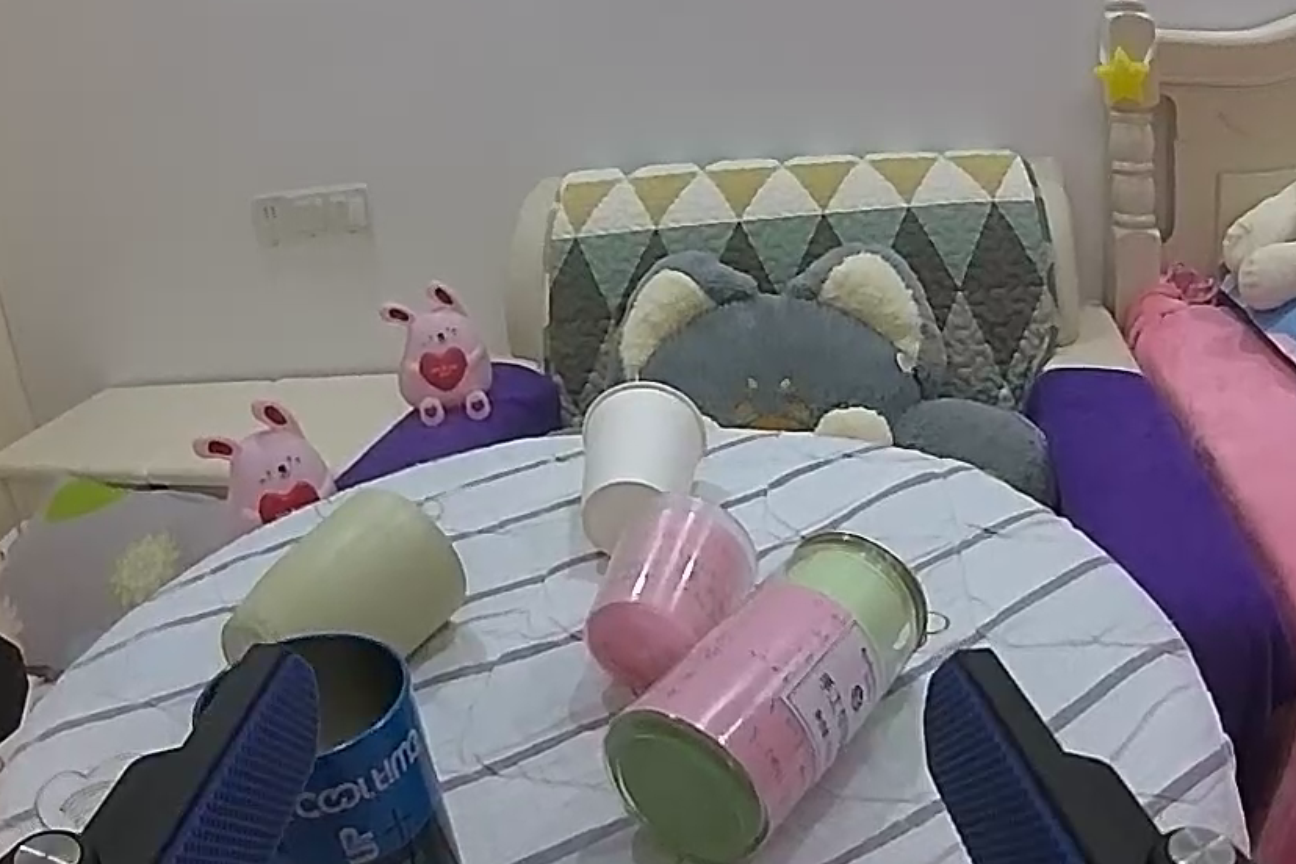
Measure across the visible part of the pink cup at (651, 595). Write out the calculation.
Real span ≈ 8.2 cm
Edge pixels: (593, 655), (729, 518)
Span in the image = √((729 − 593)² + (655 − 518)²) = 193 px
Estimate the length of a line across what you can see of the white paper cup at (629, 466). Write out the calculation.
Real span ≈ 6.0 cm
Edge pixels: (584, 465), (697, 469)
Span in the image = √((697 − 584)² + (469 − 465)²) = 113 px
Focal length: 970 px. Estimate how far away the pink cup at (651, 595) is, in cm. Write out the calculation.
Distance from the camera = focal length × real span ÷ span in the image = 970 × 8.2 ÷ 193 = 41.2 cm
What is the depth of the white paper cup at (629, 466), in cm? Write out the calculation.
Distance from the camera = focal length × real span ÷ span in the image = 970 × 6.0 ÷ 113 = 51.5 cm
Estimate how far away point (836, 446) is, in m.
0.595
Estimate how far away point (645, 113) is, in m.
1.327
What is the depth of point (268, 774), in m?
0.098
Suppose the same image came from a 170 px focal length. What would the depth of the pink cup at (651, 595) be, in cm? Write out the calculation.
Distance from the camera = focal length × real span ÷ span in the image = 170 × 8.2 ÷ 193 = 7.2 cm
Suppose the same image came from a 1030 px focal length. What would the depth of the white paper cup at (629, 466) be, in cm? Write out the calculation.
Distance from the camera = focal length × real span ÷ span in the image = 1030 × 6.0 ÷ 113 = 54.7 cm
